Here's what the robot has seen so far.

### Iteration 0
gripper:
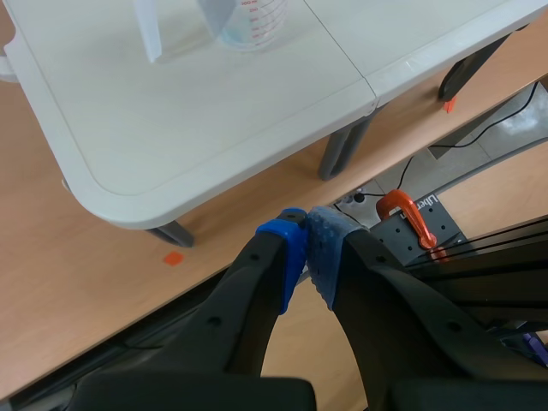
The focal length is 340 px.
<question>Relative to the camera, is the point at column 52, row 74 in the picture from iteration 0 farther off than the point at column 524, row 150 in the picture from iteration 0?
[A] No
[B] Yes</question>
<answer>A</answer>

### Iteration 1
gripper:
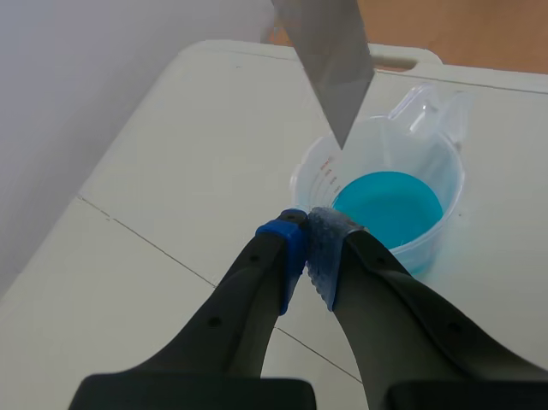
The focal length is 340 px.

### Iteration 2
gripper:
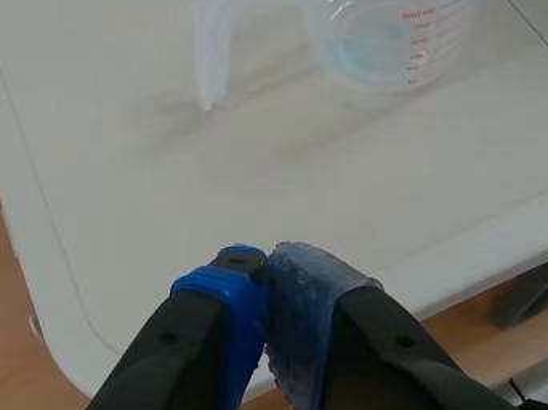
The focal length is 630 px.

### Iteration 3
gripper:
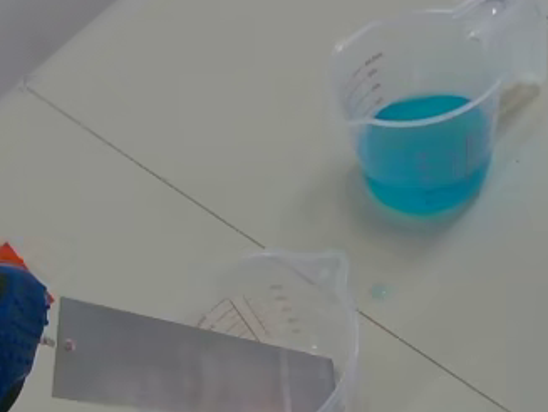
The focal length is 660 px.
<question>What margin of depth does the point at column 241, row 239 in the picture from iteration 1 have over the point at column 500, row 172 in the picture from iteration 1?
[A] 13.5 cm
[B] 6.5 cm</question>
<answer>B</answer>
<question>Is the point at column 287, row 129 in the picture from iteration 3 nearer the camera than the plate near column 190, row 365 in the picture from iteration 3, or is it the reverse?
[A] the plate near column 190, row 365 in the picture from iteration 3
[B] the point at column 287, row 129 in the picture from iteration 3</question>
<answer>A</answer>
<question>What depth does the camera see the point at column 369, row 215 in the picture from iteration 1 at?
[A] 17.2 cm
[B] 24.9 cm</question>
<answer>B</answer>
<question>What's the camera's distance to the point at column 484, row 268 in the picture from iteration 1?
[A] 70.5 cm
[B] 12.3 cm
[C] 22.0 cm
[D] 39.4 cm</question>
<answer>C</answer>
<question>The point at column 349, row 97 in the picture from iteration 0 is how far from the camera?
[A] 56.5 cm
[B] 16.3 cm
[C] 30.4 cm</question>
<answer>C</answer>
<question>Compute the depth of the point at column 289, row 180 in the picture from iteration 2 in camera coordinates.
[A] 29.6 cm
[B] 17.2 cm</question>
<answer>A</answer>
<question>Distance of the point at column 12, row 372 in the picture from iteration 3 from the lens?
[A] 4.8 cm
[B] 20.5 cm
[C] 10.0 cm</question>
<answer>C</answer>
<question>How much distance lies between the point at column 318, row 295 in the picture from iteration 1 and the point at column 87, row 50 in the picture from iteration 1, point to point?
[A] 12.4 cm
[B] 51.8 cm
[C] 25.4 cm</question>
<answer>B</answer>
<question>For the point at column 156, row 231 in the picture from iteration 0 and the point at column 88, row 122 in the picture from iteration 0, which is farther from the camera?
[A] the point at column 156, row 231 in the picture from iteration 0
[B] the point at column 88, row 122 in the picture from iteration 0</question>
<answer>A</answer>
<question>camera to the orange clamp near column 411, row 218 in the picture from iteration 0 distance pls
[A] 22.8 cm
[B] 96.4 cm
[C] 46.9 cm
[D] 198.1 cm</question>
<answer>C</answer>
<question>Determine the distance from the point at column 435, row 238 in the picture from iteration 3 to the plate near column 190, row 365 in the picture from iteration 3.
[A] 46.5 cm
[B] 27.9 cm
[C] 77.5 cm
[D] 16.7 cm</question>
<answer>D</answer>
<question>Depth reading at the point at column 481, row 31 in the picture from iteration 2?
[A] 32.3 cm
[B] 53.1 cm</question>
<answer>A</answer>
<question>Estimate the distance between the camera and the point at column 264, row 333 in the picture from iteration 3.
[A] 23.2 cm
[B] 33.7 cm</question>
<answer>B</answer>
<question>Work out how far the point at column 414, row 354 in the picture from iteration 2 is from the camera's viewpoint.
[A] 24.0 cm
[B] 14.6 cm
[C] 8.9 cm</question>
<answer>C</answer>
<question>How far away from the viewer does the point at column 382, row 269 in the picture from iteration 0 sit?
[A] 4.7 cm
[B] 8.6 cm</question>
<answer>B</answer>
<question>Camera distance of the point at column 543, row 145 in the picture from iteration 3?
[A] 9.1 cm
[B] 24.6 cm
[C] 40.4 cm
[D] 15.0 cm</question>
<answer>C</answer>
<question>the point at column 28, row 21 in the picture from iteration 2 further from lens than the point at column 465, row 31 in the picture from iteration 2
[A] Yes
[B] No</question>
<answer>A</answer>
